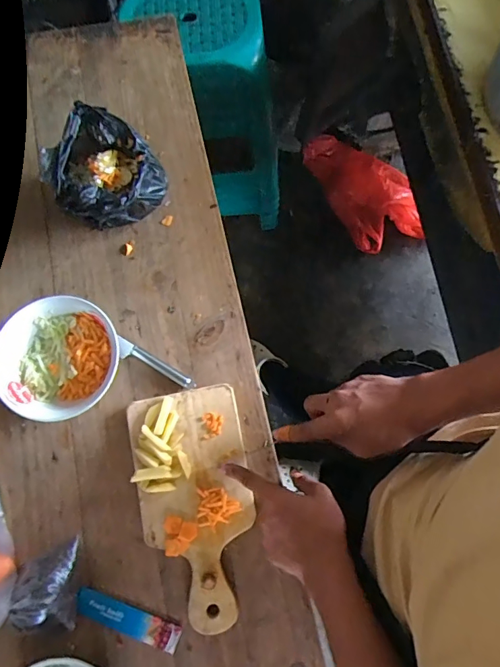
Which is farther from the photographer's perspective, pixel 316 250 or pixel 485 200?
pixel 316 250

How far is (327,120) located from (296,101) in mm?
131

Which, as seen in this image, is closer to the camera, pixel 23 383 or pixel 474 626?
pixel 474 626

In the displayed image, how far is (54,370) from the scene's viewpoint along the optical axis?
0.58m

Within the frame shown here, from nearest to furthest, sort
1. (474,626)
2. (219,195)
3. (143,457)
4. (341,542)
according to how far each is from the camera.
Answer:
1. (474,626)
2. (341,542)
3. (143,457)
4. (219,195)

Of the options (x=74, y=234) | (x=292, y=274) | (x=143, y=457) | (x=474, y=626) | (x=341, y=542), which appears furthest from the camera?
(x=292, y=274)

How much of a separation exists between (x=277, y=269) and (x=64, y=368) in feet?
3.17

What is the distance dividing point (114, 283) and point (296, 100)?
3.255 ft

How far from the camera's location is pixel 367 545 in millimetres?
471

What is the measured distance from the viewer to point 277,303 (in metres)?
1.42

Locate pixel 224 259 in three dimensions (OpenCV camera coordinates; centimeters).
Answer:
(-3.7, -11.0, 64.9)

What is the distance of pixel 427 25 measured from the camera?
802 millimetres

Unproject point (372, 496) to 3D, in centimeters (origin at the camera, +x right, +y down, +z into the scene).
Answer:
(14.1, 18.7, 50.5)

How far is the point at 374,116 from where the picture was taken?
142.0cm

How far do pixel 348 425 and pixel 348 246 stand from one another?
1.11m

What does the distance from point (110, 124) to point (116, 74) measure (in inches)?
8.08

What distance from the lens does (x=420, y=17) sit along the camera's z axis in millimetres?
808

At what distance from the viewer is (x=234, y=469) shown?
0.54 m

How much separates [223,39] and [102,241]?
583 mm

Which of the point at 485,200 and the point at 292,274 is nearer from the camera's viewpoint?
the point at 485,200

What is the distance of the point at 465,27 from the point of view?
30.91 inches

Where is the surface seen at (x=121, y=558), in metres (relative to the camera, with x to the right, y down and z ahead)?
(-0.162, 0.285, 0.554)

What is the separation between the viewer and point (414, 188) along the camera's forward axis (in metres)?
1.26
